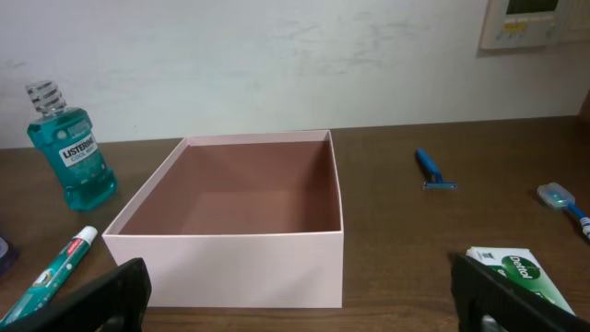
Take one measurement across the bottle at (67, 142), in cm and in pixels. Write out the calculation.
Actual span: about 17.8 cm
Edges: (37, 82), (98, 204)
Apparent span = sqrt((98 - 37)^2 + (204 - 82)^2) = 136 px
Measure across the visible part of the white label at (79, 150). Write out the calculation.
Actual span: about 4.6 cm
Edges: (63, 159), (95, 142)
Apparent span = sqrt((95 - 63)^2 + (159 - 142)^2) = 36 px
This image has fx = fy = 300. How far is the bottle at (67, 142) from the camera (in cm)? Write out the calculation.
Distance from the camera = focal length * actual span / apparent span = 300 * 17.8 / 136 = 39.3 cm
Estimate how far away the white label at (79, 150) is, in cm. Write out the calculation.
Distance from the camera = focal length * actual span / apparent span = 300 * 4.6 / 36 = 38.3 cm
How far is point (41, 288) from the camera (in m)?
0.294
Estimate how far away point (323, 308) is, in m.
0.269
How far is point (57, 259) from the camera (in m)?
0.322
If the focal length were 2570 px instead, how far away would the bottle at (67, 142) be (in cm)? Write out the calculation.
Distance from the camera = focal length * actual span / apparent span = 2570 * 17.8 / 136 = 336.4 cm
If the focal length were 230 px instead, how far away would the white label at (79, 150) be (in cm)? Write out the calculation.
Distance from the camera = focal length * actual span / apparent span = 230 * 4.6 / 36 = 29.4 cm
